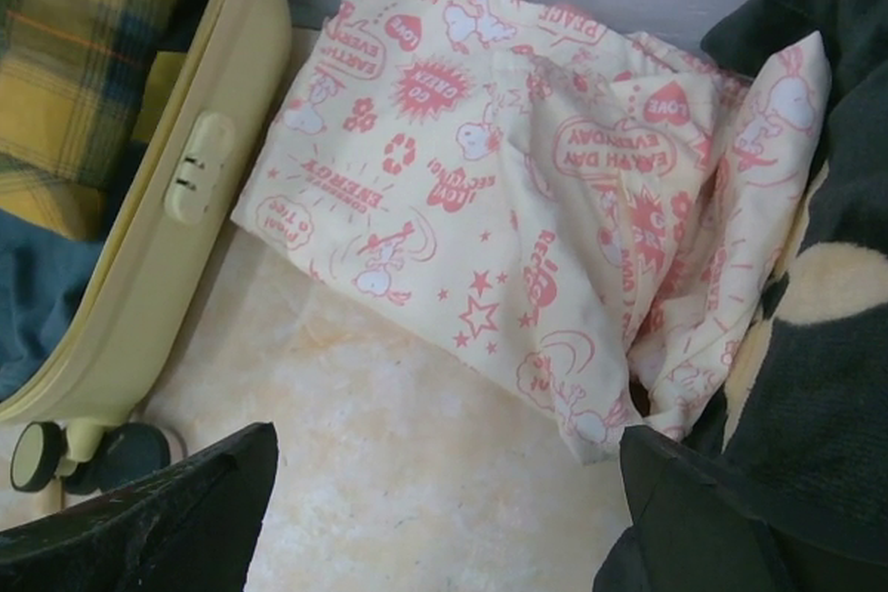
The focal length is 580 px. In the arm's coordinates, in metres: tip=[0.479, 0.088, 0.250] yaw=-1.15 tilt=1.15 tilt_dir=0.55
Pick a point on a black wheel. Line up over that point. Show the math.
Black wheel: pixel (42, 444)
Where the gripper would land: (557, 477)
Gap right in the image ≈ -0.364 m
Gap up in the image ≈ 0.024 m
Image right, in the arm's axes = (cos(yaw), sin(yaw)) = (cos(-1.15), sin(-1.15)) = (0.408, -0.913)
Image up, in the arm's axes = (-sin(yaw), cos(yaw)) = (0.913, 0.408)
Move = gap right × image right + gap up × image up = -0.364 × (0.408, -0.913) + 0.024 × (0.913, 0.408) = (-0.127, 0.342) m
Target = tip + move = (0.479, 0.088) + (-0.127, 0.342) = (0.352, 0.430) m
Distance to move = √((-0.127)² + 0.342²) = 0.365 m
Lined up already (within 0.02 m)? 0.365 ≥ 0.02, so no
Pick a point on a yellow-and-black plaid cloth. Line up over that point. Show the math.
Yellow-and-black plaid cloth: pixel (71, 52)
Where the gripper would land: (557, 477)
Gap right in the image ≈ -0.254 m
Gap up in the image ≈ 0.238 m
Image right, in the arm's axes = (cos(yaw), sin(yaw)) = (cos(-1.15), sin(-1.15)) = (0.408, -0.913)
Image up, in the arm's axes = (-sin(yaw), cos(yaw)) = (0.913, 0.408)
Move = gap right × image right + gap up × image up = -0.254 × (0.408, -0.913) + 0.238 × (0.913, 0.408) = (0.114, 0.329) m
Target = tip + move = (0.479, 0.088) + (0.114, 0.329) = (0.593, 0.417) m
Distance to move = √(0.114² + 0.329²) = 0.348 m
Lined up already (within 0.02 m)? 0.348 ≥ 0.02, so no
